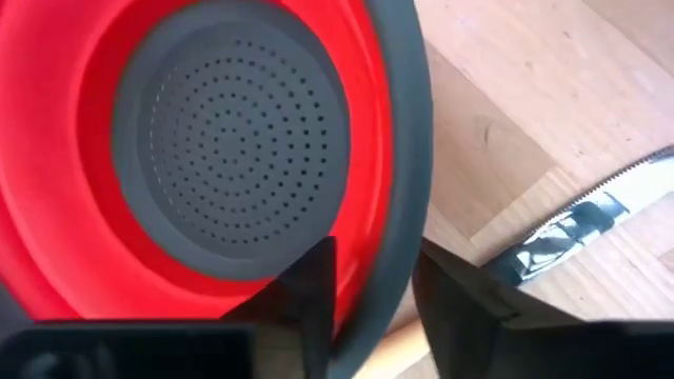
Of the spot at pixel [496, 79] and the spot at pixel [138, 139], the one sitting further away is the spot at pixel [138, 139].
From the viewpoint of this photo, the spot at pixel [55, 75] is 15.3 cm away.
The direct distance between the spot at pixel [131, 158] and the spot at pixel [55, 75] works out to 4.7 cm.
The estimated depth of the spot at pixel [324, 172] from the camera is 15.0 cm.
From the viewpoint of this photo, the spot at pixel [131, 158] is 17.7 cm away.
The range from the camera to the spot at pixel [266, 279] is 16.0 cm.
